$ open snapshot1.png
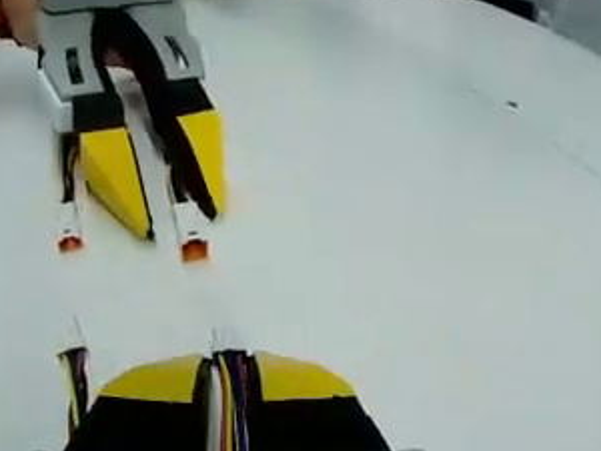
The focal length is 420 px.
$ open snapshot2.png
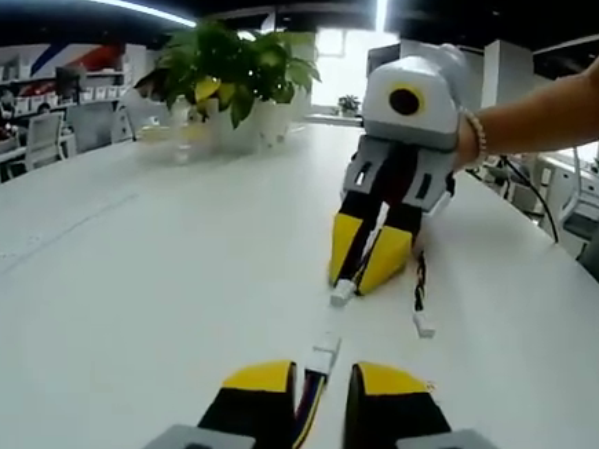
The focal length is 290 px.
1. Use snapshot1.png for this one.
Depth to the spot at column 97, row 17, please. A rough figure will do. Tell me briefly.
Depth: 7 inches.
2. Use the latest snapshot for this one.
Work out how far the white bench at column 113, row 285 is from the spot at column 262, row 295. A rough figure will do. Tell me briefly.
My estimate is 4 inches.
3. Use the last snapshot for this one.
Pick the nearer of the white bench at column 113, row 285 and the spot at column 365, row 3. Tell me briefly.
Going with the white bench at column 113, row 285.
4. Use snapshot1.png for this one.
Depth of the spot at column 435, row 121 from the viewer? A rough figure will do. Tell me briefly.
The depth is 11 inches.
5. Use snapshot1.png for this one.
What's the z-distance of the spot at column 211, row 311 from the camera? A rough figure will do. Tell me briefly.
It's roughly 6 inches from the lens.
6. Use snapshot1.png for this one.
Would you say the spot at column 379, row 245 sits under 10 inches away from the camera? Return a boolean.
True
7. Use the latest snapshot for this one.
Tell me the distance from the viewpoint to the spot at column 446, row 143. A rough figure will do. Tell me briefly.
Approximately 8 inches.
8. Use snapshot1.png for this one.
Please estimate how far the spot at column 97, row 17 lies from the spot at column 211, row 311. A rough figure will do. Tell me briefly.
6 inches
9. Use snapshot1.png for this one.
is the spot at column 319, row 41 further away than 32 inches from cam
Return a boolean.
False
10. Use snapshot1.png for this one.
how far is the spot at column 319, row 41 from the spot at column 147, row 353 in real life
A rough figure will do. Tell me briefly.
I'd say 15 inches.
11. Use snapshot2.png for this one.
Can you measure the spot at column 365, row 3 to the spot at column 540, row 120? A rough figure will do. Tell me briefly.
Somewhere around 202 inches.
